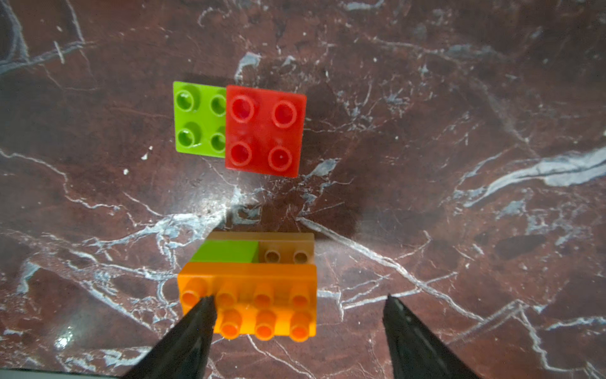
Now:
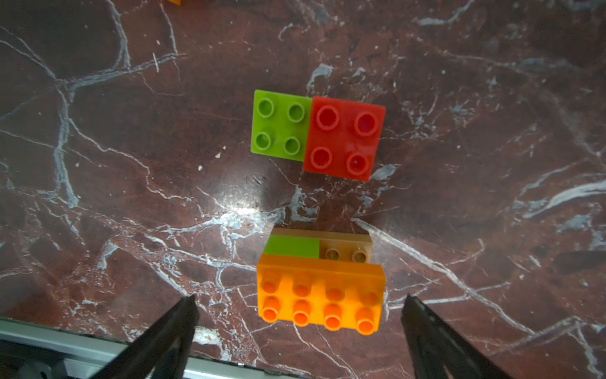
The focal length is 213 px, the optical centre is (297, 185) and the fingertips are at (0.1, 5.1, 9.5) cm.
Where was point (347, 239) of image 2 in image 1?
[288, 239]
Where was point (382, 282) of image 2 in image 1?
[314, 284]
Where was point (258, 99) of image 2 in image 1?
[176, 91]
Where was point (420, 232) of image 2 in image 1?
[367, 228]
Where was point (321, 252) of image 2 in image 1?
[260, 255]
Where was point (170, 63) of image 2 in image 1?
[76, 53]
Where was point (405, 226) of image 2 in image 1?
[352, 223]
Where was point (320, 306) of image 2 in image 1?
[250, 315]
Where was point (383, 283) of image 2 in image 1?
[316, 284]
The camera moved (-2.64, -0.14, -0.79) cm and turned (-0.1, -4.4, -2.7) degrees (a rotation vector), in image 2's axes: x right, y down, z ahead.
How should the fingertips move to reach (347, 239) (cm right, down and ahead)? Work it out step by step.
In image 1: (288, 239)
Lens distortion: small
Without the rotation = (288, 239) rotated by (0.1, 4.4, 2.7) degrees = (302, 238)
Parallax in x = 302 − 347 = -45 px
Pixels from centre = 302 − 297 = 5 px
Depth = (focal length × move right − pixels from centre × move ahead) ÷ parallax = (213 × (-2.64) − 5 × (-0.79)) ÷ (-45) = (-562.32 − (-3.95)) ÷ (-45) = -558.37 ÷ (-45) = 12.4 cm
Right of the camera ≈ 2.9 cm
Down from the camera ≈ 2.9 cm
From the fingertips = (right, down, depth) − fingertips = (2.9, 2.9, 12.4) − (0.1, 5.1, 9.5) = (2.8, -2.2, 2.9) cm
Between the fingers? no
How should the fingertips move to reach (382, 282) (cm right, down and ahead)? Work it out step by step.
In image 1: (314, 284)
Lens distortion: small
Without the rotation = (314, 284) rotated by (0.1, 4.4, 2.7) degrees = (326, 285)
Parallax in x = 326 − 382 = -56 px
Pixels from centre = 326 − 297 = 29 px
Depth = (focal length × move right − pixels from centre × move ahead) ÷ parallax = (213 × (-2.64) − 29 × (-0.79)) ÷ (-56) = (-562.32 − (-22.91)) ÷ (-56) = -539.41 ÷ (-56) = 9.6 cm
Right of the camera ≈ 3.8 cm
Down from the camera ≈ 4.1 cm
From the fingertips = (right, down, depth) − fingertips = (3.8, 4.1, 9.6) − (0.1, 5.1, 9.5) = (3.7, -1.0, 0.1) cm
Between the fingers? maybe
